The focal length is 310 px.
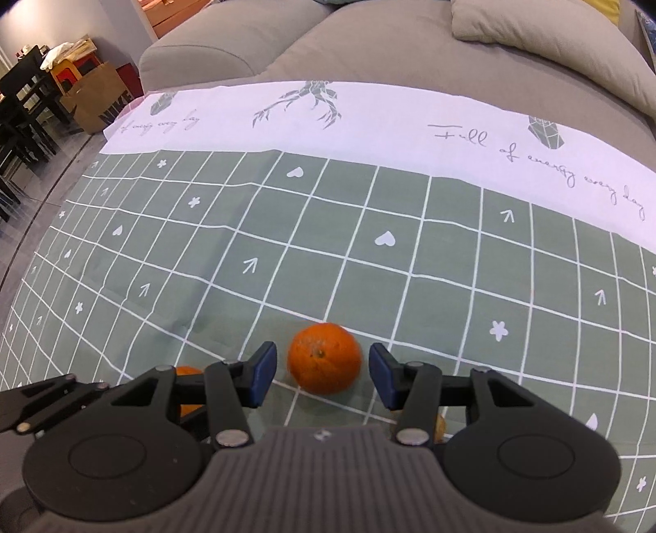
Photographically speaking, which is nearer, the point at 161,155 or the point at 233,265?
the point at 233,265

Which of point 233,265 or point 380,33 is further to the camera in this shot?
point 380,33

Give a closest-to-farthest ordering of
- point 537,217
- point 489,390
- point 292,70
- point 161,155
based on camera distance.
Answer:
point 489,390
point 537,217
point 161,155
point 292,70

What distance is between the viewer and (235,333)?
214mm

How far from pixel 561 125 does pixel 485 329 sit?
0.293m

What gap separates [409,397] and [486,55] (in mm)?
489

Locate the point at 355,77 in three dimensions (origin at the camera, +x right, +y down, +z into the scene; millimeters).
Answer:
(41, -264, 343)

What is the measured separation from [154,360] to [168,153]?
263 millimetres

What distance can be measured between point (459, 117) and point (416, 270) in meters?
0.198

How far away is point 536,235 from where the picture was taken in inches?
8.09

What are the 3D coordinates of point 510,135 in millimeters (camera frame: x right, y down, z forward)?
(197, -150, 257)

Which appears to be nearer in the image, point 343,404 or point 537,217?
point 343,404

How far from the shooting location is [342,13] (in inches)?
19.10

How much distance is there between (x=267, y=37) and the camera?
0.444 meters

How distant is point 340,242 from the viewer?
232mm

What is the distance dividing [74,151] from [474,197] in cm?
224.2

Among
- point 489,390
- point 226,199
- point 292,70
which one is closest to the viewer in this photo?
point 489,390

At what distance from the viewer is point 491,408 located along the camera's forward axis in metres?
0.061

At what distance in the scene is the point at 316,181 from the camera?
0.264 meters

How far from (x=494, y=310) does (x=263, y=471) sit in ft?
0.631

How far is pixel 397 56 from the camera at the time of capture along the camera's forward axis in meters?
0.351

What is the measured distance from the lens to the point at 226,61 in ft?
1.375

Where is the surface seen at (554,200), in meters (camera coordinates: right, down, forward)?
(0.210, -0.070, 0.216)
